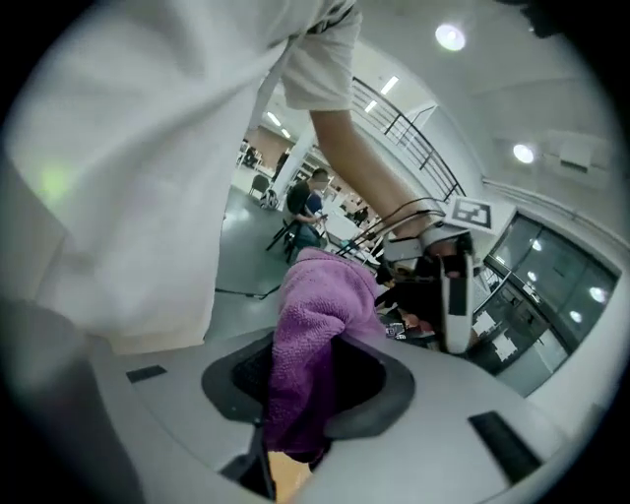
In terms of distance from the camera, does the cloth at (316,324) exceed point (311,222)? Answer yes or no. No
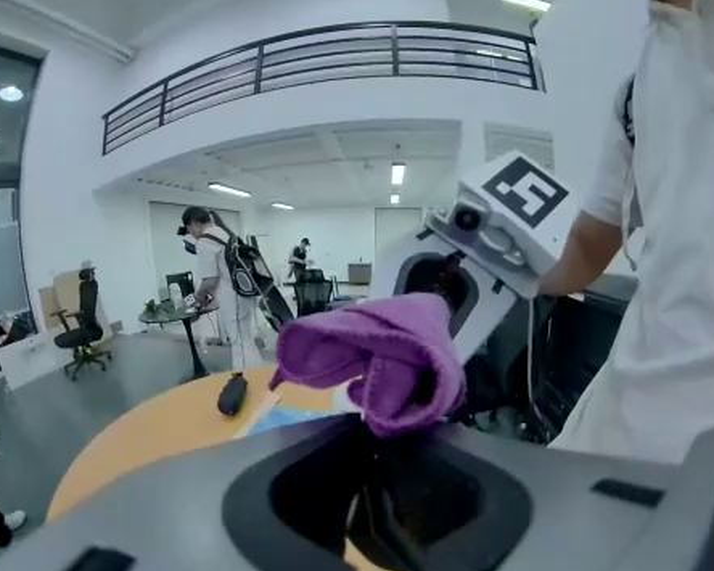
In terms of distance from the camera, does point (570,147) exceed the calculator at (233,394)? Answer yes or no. Yes
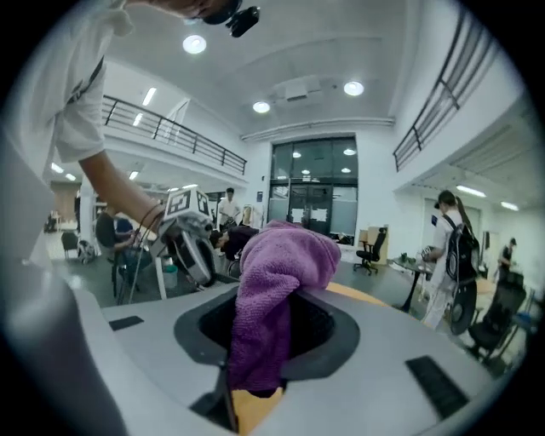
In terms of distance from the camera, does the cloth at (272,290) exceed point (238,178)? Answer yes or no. No
